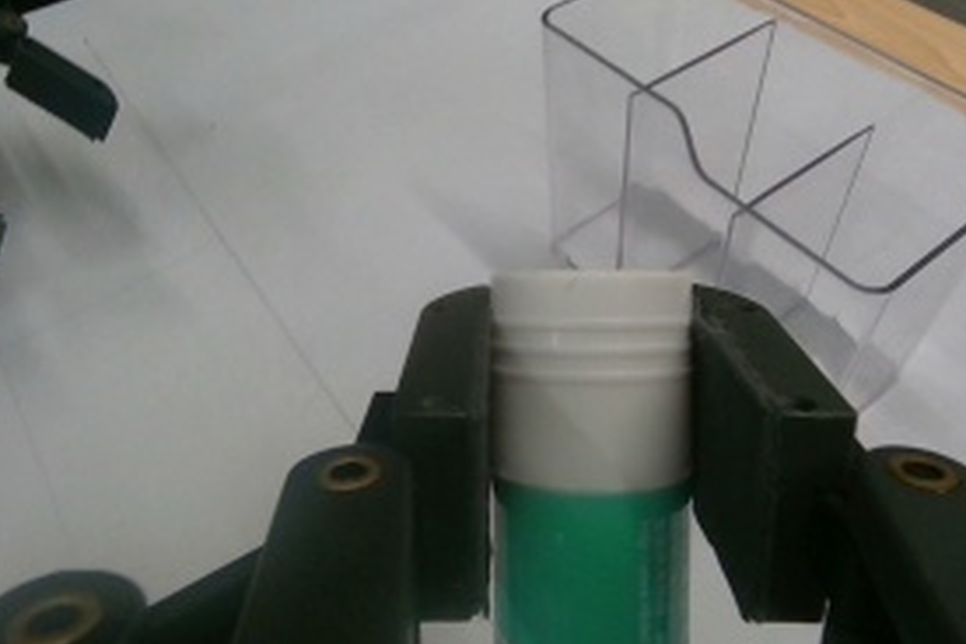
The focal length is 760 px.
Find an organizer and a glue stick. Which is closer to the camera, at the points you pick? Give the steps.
Organizer: pixel (803, 127), depth ≈ 24.5 cm
Glue stick: pixel (589, 355), depth ≈ 8.7 cm
Comparison: 8.7 < 24.5
Answer: glue stick
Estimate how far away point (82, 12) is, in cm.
43.5
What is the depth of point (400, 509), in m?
0.066
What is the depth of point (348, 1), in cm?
43.2
